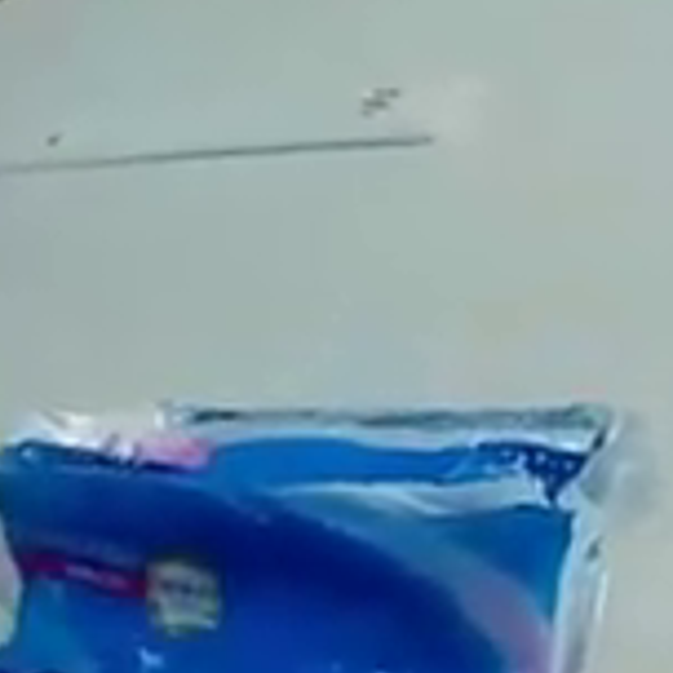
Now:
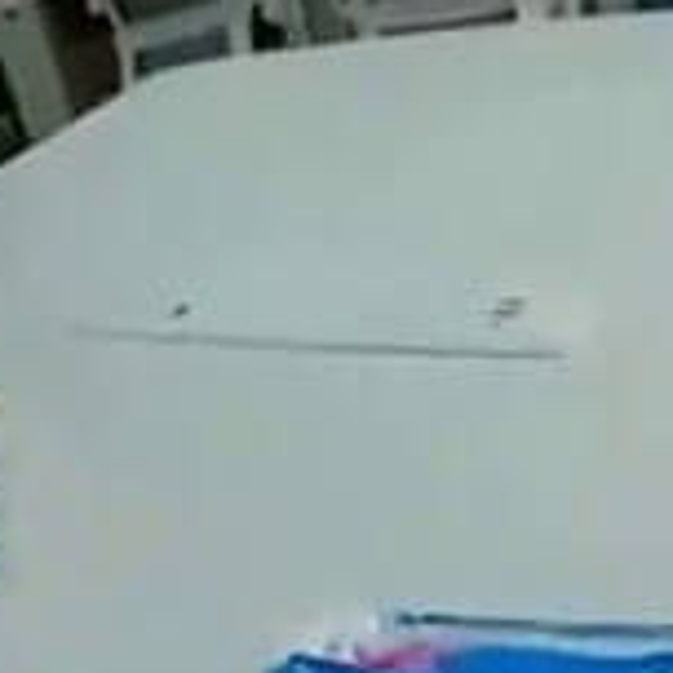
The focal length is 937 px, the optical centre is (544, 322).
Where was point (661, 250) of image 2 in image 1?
[561, 40]
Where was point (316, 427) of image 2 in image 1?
[159, 233]
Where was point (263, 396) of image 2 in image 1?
[115, 210]
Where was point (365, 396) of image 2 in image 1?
[216, 199]
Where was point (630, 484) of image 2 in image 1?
[484, 264]
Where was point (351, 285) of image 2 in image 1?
[229, 100]
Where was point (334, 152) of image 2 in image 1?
out of view
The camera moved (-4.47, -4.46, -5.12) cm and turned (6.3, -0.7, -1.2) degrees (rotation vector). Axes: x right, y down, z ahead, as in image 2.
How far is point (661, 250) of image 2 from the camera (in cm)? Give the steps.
Match in image 1: (561, 40)
Lens distortion: too large to triangulate
Depth by eye ≈ 47.3 cm
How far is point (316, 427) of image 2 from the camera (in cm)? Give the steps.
Match in image 1: (159, 233)
Lens distortion: too large to triangulate
Depth by eye ≈ 38.7 cm
